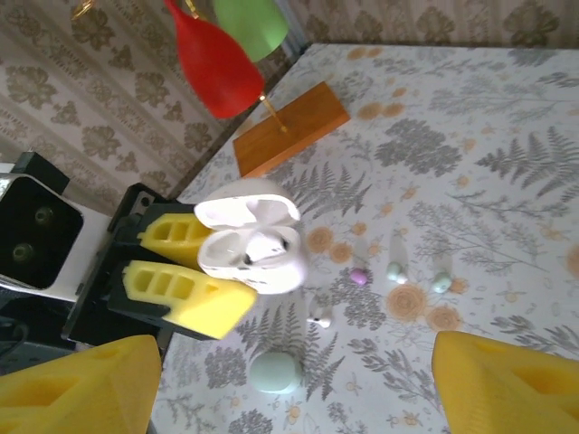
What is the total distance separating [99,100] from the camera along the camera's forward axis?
64.4 cm

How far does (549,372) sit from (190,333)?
14.9 cm

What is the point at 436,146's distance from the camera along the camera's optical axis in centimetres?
47.1

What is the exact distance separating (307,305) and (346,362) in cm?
8.6

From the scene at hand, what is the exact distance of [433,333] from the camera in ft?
1.143

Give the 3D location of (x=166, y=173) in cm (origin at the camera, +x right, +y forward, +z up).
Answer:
(-27.6, 77.1, 9.5)

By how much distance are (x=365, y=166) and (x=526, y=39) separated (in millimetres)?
288

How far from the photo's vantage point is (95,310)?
178 millimetres

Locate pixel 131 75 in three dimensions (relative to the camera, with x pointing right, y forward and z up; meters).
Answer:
(-0.303, 0.661, 0.267)

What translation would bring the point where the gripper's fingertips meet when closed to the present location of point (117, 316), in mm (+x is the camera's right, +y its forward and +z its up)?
(-94, 93, -17)

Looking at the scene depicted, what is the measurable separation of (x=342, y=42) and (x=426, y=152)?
409 millimetres

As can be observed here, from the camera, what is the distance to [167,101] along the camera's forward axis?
2.363 feet

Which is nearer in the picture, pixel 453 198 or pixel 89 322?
pixel 89 322

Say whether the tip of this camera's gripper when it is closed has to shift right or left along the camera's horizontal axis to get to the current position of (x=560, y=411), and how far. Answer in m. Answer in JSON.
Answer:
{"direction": "right", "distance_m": 0.042}

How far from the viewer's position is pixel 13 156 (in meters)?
0.592

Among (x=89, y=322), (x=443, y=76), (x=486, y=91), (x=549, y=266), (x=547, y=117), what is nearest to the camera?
(x=89, y=322)

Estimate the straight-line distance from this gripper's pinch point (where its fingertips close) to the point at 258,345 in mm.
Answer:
372

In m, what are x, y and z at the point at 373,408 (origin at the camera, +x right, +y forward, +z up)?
(0.078, 0.339, -0.185)

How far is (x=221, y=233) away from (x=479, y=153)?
38.9cm

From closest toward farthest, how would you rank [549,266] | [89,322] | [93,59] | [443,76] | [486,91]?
[89,322] → [549,266] → [486,91] → [443,76] → [93,59]

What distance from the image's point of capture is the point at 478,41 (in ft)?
1.784

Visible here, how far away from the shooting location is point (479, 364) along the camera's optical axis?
72 mm

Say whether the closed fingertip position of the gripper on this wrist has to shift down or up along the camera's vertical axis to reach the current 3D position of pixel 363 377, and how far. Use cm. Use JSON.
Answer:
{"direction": "down", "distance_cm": 12.9}

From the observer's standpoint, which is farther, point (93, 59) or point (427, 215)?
point (93, 59)

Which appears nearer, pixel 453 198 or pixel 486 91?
pixel 453 198

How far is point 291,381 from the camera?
1.218 feet

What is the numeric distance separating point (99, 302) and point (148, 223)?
0.154ft
